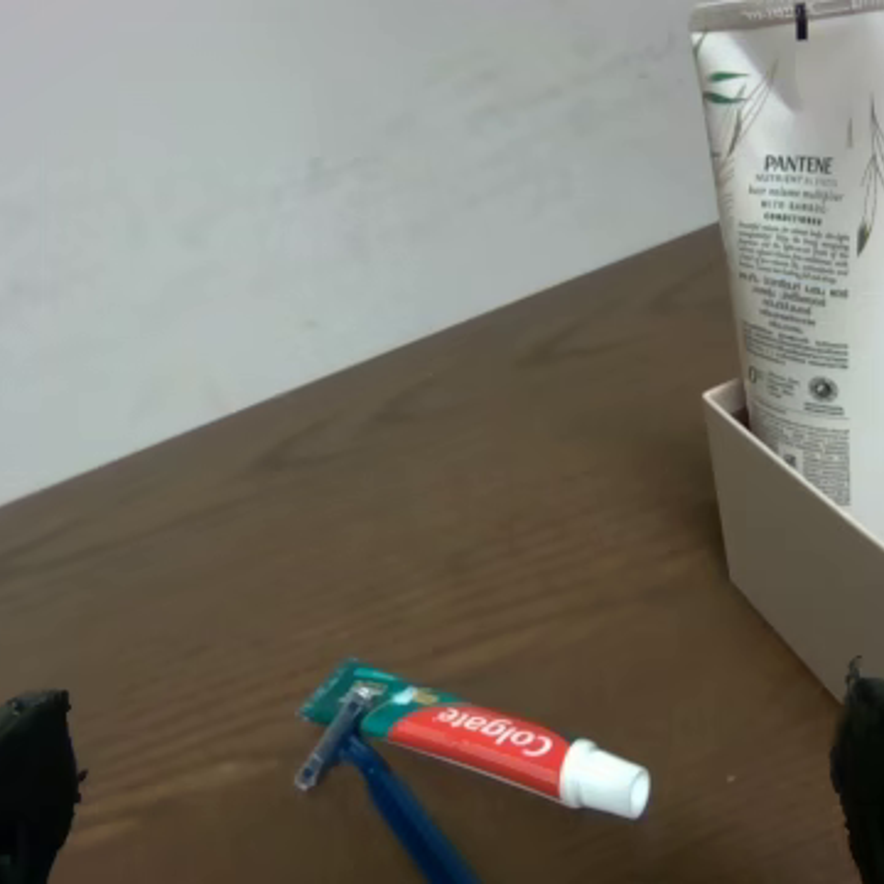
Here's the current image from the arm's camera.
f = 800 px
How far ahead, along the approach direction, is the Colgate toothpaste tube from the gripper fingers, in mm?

Measured along the approach axis, the fingertips are short of the Colgate toothpaste tube by 147 millimetres.

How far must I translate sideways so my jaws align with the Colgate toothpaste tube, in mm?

The off-center distance of the Colgate toothpaste tube from the gripper centerline is 5 millimetres left.

